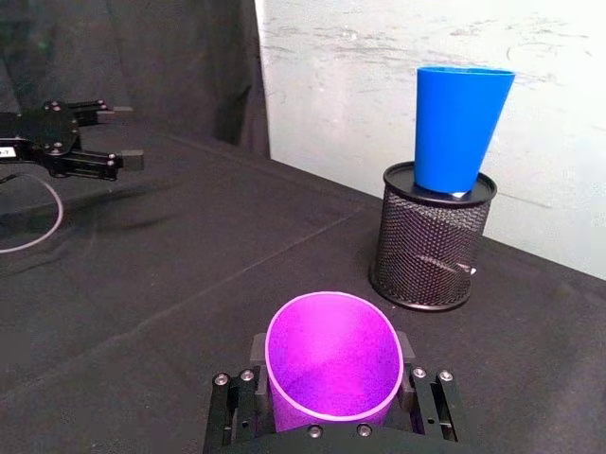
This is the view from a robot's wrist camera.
Query: Tell me the distance from the viewpoint to the surface at (123,52).
A) 152.6 cm B) 75.3 cm
Result: B)
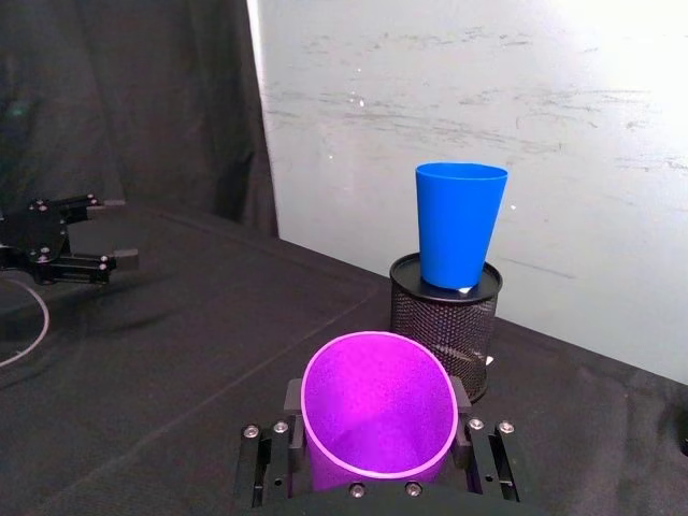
Query: Tell me the distance from the viewpoint to the surface at (231,161).
A) 99.4 cm B) 213.3 cm
Result: A)
